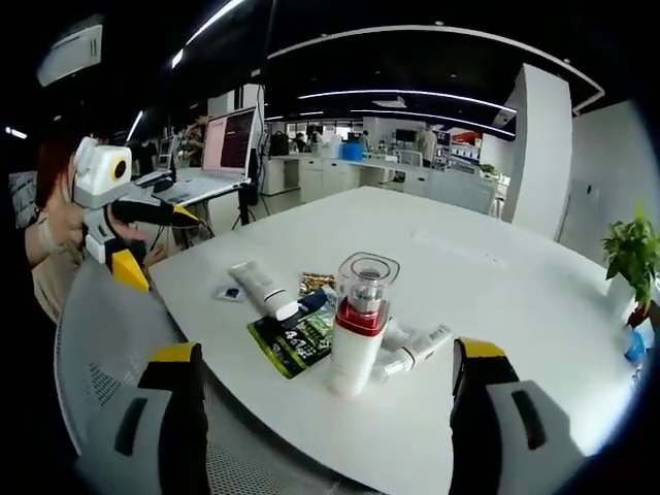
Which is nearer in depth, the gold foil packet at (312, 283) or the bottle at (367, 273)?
bottle
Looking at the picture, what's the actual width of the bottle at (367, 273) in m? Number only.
0.037
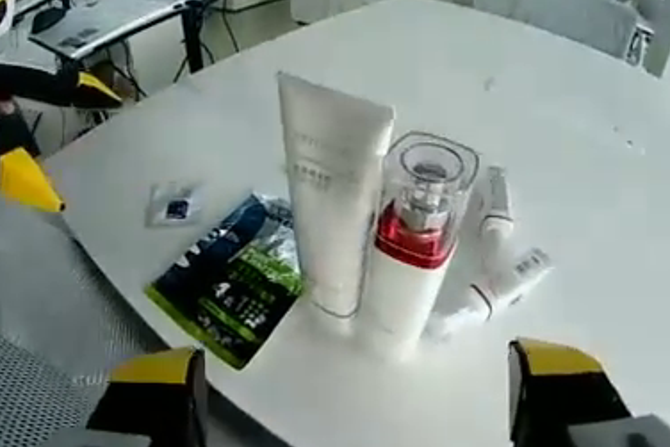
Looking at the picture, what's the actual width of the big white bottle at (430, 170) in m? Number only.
0.038
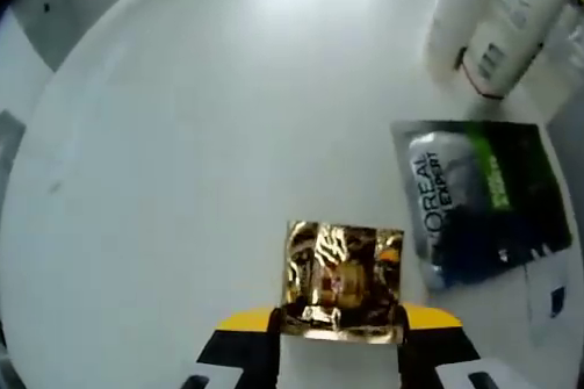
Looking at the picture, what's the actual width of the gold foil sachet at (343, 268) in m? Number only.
0.061
